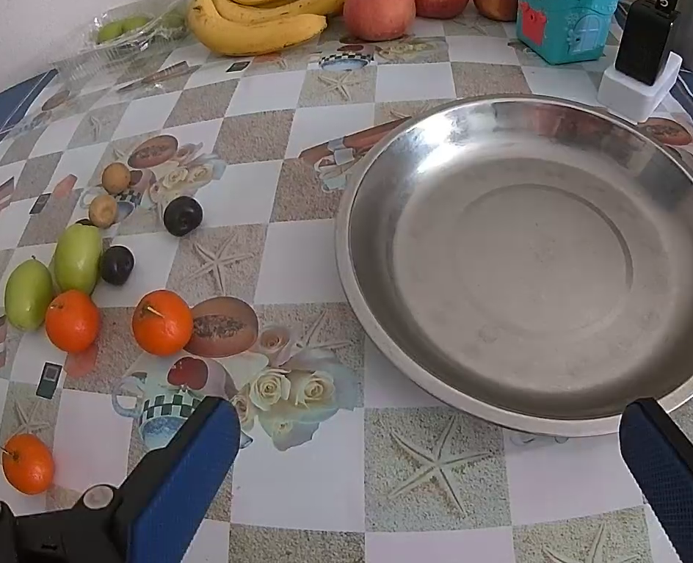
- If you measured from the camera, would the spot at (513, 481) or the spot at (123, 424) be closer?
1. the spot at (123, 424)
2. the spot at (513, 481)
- 2
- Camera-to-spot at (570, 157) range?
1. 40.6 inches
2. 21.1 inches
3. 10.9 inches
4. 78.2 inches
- 3
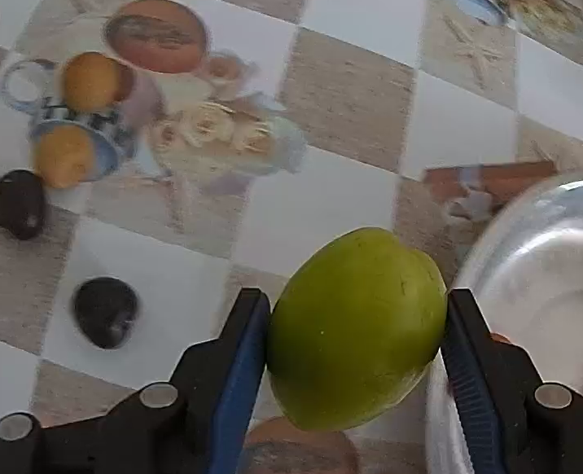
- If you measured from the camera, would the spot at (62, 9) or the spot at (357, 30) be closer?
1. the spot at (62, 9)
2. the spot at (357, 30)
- 1
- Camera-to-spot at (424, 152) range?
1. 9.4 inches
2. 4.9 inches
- 1
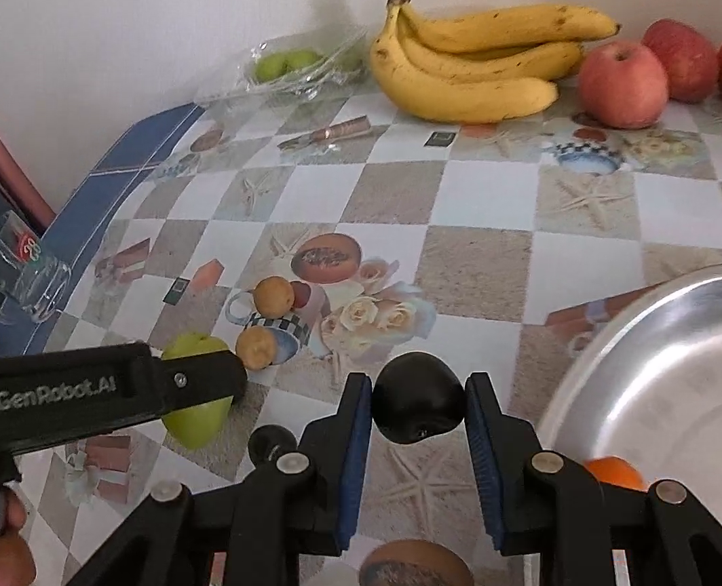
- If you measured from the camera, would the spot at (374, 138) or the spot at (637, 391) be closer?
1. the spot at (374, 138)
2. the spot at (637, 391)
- 2
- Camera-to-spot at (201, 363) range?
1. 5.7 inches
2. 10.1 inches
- 1
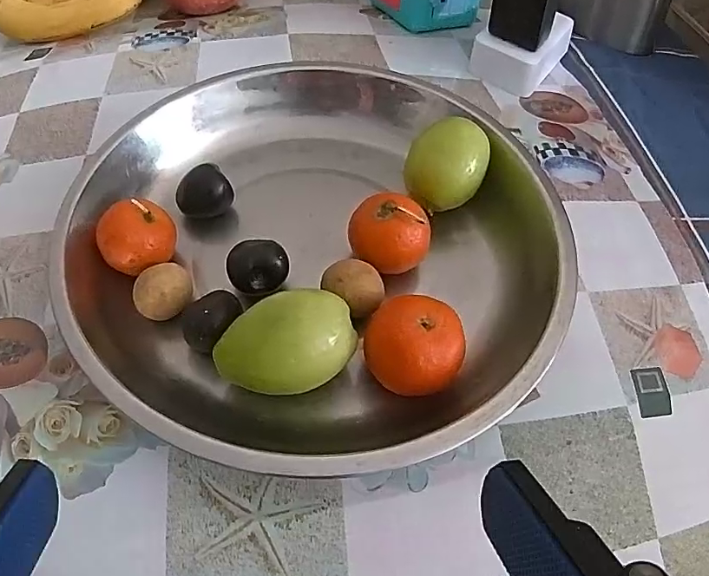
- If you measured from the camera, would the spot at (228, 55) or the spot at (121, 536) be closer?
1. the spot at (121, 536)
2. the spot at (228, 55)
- 1
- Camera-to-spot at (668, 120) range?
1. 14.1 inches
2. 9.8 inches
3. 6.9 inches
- 1
